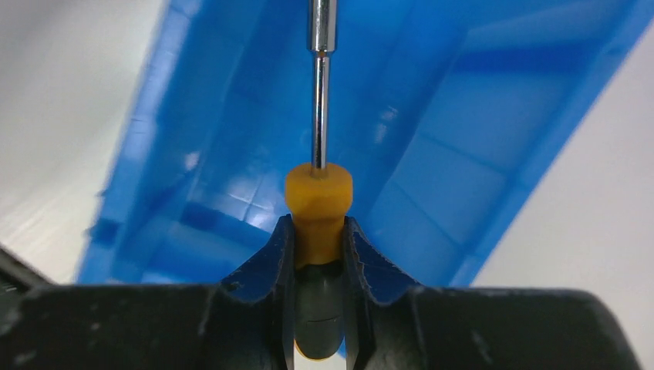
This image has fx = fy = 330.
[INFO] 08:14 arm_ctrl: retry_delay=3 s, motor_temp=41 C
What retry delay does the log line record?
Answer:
The log line records a retry delay of 3 s.
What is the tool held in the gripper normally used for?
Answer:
It looks like a screwdriver or nut driver, which is normally used for turning fasteners to tighten or loosen them.
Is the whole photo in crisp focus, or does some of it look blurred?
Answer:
Some of it is blurred, especially the background and the edges of the container.
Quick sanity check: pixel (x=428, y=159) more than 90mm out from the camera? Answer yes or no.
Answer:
yes
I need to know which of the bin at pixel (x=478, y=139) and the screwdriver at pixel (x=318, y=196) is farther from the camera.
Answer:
bin
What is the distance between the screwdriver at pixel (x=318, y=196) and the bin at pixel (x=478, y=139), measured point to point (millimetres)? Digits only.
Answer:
112
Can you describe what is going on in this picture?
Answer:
A dark gripper is holding a hand tool by its yellow-orange and dark handle, with the metal shaft pointing away from the gripper. Behind the tool is a blue open container resting on a pale surface.
